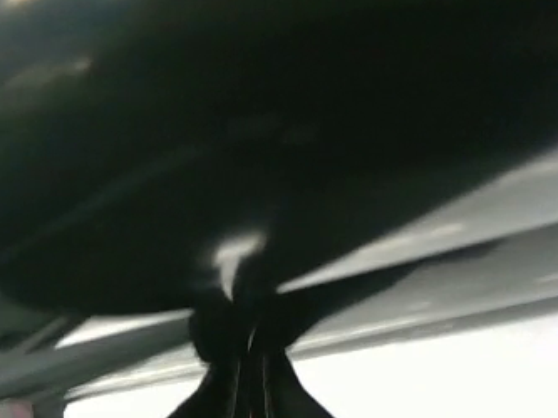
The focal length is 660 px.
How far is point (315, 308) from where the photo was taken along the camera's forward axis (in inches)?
4.87

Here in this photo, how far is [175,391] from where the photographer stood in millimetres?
223

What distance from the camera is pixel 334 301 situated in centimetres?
12.2

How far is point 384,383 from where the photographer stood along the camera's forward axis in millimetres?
189

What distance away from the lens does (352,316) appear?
0.428 ft

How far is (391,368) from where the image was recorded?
189 mm

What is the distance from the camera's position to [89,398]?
0.239 metres

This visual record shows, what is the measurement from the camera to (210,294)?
0.319 feet

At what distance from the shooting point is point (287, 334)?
134 millimetres
